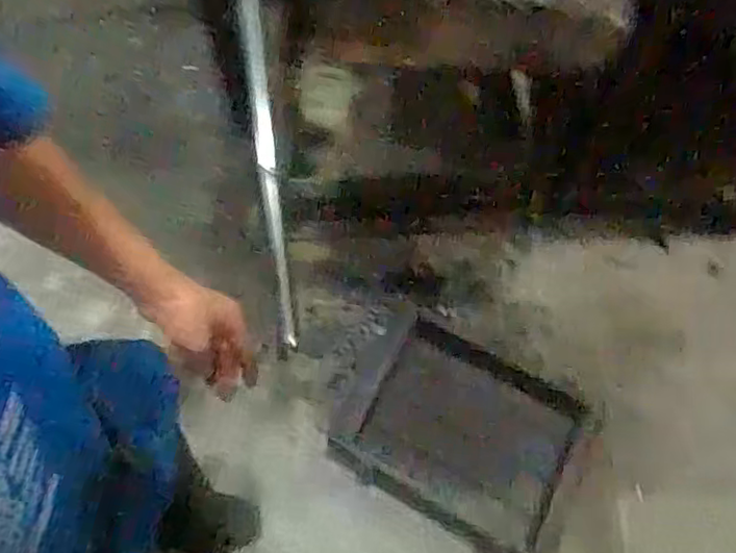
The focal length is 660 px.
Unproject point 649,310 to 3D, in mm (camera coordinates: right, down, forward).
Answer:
(610, 74, 1420)

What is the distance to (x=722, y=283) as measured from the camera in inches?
54.78

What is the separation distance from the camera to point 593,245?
1452 mm

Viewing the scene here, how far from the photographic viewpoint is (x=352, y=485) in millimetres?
1304

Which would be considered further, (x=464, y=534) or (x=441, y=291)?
(x=441, y=291)

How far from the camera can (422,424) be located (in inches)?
51.78

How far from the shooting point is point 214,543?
1224mm

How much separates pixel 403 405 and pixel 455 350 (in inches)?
6.08

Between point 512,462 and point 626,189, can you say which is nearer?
point 512,462

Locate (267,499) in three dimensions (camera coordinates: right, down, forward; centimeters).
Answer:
(-19.6, 43.5, 132.6)

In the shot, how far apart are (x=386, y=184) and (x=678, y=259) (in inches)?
26.17

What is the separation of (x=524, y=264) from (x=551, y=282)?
0.072m

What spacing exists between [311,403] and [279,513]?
216 mm

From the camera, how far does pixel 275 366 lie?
4.484ft

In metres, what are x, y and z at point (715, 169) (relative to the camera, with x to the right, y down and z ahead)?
(0.719, -0.221, 1.333)

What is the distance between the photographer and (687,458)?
4.364 feet

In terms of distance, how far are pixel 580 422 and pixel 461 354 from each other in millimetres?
265

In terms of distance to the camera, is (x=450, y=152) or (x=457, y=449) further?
(x=450, y=152)

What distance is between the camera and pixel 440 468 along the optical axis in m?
1.281

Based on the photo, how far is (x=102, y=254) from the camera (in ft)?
1.671

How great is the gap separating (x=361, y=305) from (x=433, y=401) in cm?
24.8
